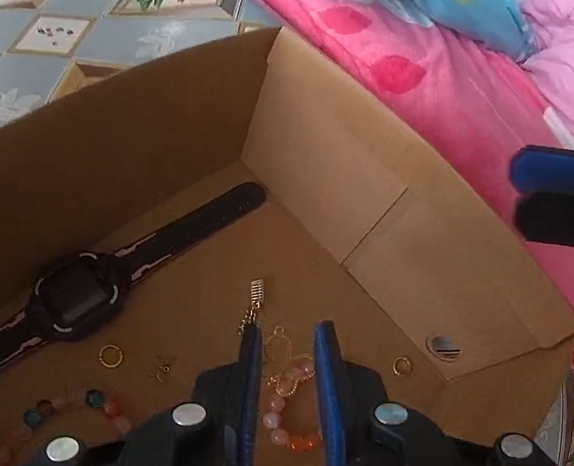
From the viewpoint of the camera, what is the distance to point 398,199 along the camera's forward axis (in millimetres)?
201

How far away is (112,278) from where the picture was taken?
203 millimetres

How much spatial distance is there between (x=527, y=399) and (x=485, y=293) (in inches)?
2.27

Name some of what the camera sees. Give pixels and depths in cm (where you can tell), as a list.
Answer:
- bead bracelet (292, 433)
- gold chain (287, 363)
- cardboard box (334, 137): 20.9 cm

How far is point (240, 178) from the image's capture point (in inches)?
10.84

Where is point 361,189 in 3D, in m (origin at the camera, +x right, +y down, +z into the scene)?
(0.040, -0.023, 0.216)

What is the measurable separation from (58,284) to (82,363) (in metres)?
0.044

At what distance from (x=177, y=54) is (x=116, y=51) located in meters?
0.194

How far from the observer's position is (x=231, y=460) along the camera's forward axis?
69 mm

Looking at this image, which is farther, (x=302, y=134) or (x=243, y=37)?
(x=302, y=134)

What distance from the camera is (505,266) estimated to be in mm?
171

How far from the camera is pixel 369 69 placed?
0.364 metres

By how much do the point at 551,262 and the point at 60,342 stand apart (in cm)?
37.4

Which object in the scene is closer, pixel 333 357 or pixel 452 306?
pixel 333 357

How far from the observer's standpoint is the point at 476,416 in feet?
0.569

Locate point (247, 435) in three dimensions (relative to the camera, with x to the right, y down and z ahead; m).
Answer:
(-0.008, 0.041, 0.076)

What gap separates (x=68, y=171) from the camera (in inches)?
6.43

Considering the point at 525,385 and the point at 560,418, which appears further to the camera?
the point at 560,418
